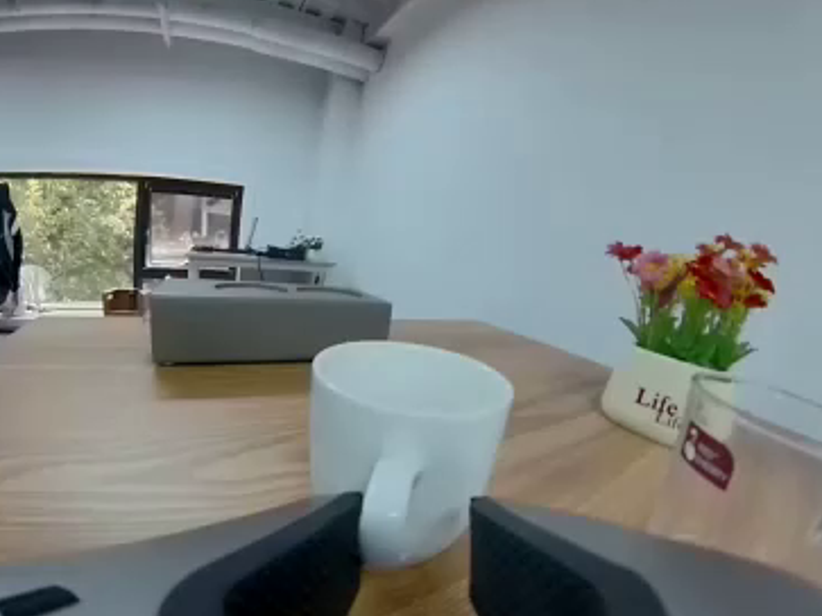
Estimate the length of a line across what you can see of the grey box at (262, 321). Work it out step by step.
True size ≈ 23.8 cm
Opposite edges: (150, 321), (388, 321)
Apparent size = 388 - 150 = 238 px
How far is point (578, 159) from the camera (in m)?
1.02
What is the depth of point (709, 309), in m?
0.24
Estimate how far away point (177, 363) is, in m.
0.29
